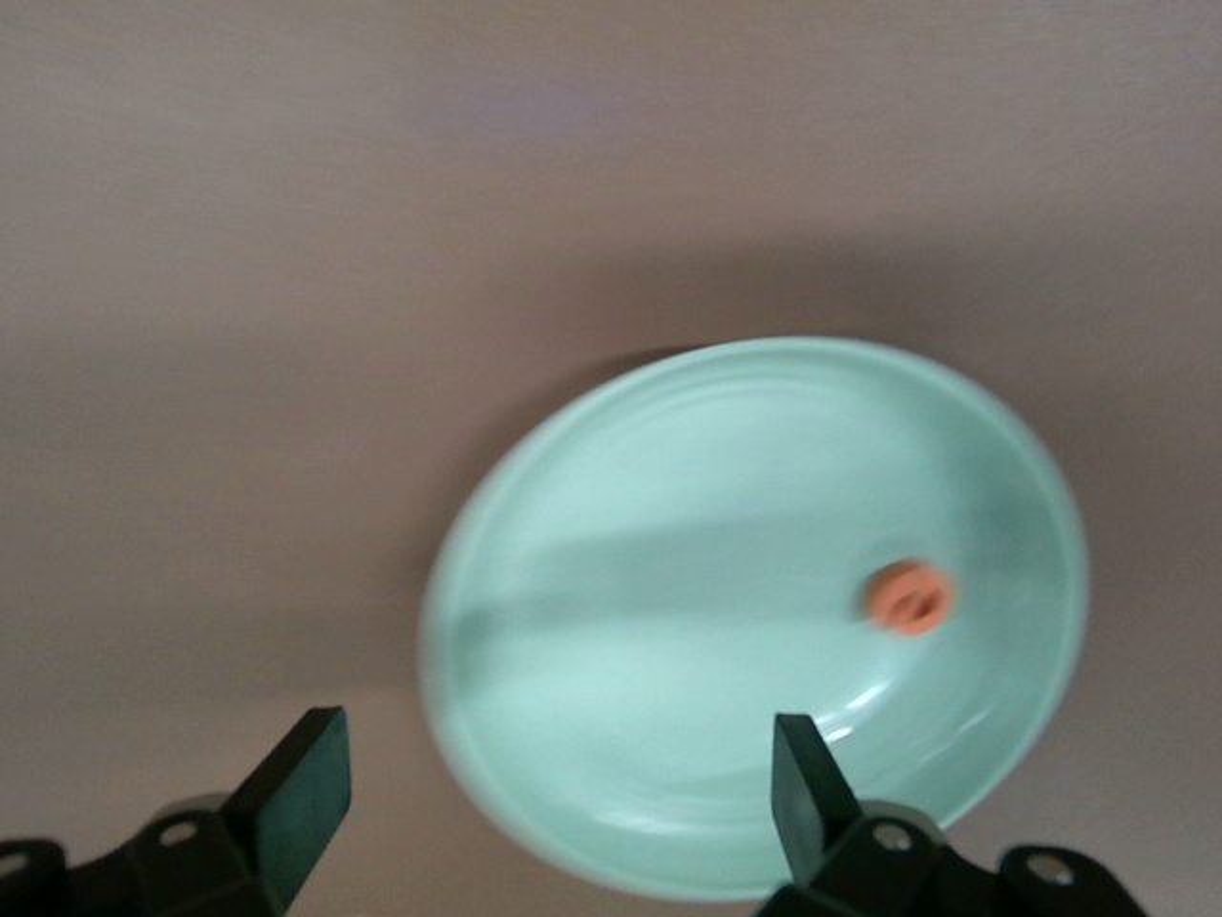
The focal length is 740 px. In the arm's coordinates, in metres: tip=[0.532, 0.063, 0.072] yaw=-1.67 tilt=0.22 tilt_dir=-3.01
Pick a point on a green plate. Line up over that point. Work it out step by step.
Green plate: at (646, 583)
Going straight down, the gripper lands at: (566, 578)
Offset right in the image ≈ 0.025 m
Offset up in the image ≈ -0.003 m
Image right, in the arm's axes = (cos(yaw), sin(yaw)) = (cos(-1.67), sin(-1.67)) = (-0.099, -0.995)
Image up, in the arm's axes = (-sin(yaw), cos(yaw)) = (0.995, -0.099)
Move = offset right × image right + offset up × image up = 0.025 × (-0.099, -0.995) + (-0.003) × (0.995, -0.099) = (-0.005, -0.025) m
Target = tip + move = (0.532, 0.063) + (-0.005, -0.025) = (0.527, 0.038) m
Length of the move = √((-0.005)² + (-0.025)²) = 0.025 m
Lined up before moving (within 0.02 m)? 0.025 ≥ 0.02, so no
